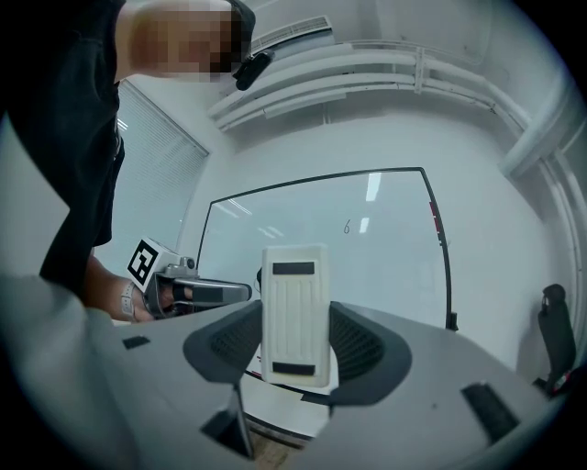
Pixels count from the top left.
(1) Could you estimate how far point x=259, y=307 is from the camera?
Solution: About 102 mm
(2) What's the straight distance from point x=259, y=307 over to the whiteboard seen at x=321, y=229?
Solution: About 473 mm
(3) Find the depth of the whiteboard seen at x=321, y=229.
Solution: About 548 mm
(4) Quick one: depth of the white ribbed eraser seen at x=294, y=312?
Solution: About 105 mm
